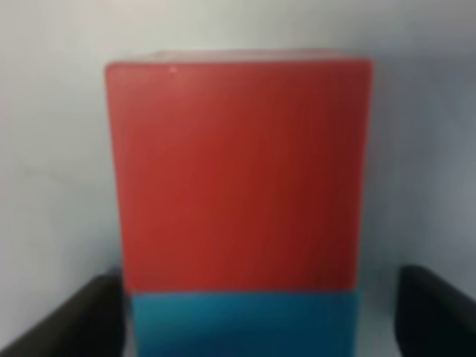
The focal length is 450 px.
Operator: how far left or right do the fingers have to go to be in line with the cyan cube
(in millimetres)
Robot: 3 mm to the left.
